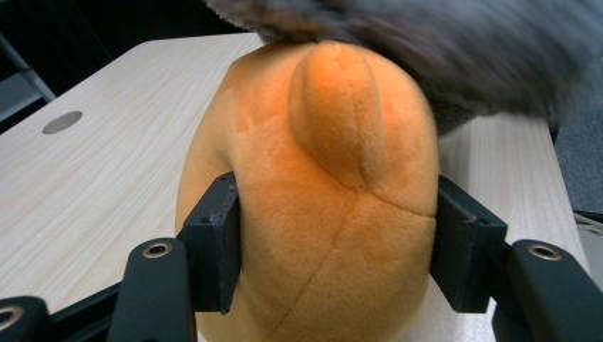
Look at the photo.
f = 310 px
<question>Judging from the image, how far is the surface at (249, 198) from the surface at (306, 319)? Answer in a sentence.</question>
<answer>My estimate is 1.3 in.</answer>
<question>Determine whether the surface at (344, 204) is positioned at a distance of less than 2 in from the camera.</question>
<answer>No.</answer>
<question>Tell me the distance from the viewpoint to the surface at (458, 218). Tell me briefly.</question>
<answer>About 3.0 in.</answer>
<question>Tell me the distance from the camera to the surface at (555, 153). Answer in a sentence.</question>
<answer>I'd say 8.2 in.</answer>
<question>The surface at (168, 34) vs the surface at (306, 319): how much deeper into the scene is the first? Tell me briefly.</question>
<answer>Just about 44.1 in.</answer>
